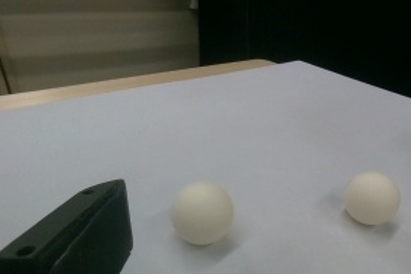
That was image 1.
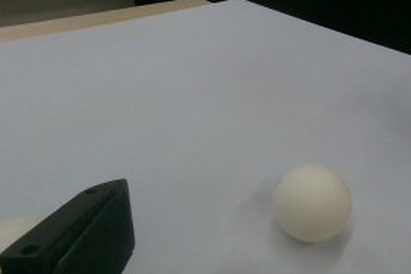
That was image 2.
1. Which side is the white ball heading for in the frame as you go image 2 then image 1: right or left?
left
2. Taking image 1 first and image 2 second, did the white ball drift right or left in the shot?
right
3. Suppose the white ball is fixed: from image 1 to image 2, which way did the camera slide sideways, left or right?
left
